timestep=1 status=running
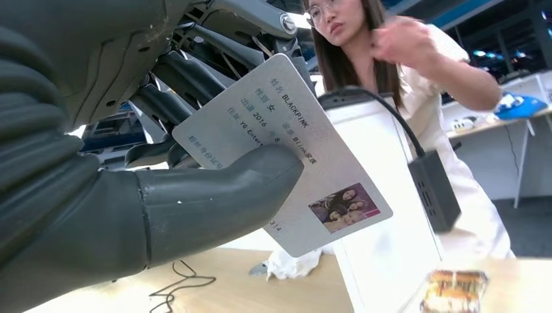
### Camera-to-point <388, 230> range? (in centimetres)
Point <388, 230> sits about 35.4 cm away.

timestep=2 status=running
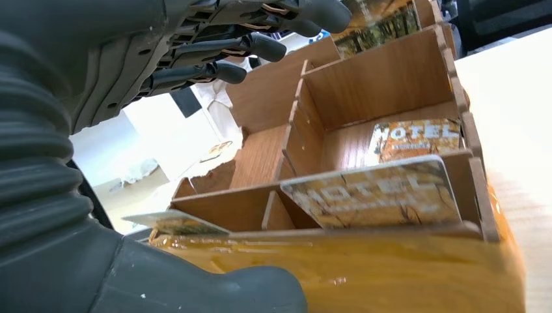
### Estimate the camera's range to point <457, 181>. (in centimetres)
Its depth is about 10.8 cm.

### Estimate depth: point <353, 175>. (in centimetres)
Around 8.3 cm.

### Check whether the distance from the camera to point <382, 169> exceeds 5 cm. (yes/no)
Yes

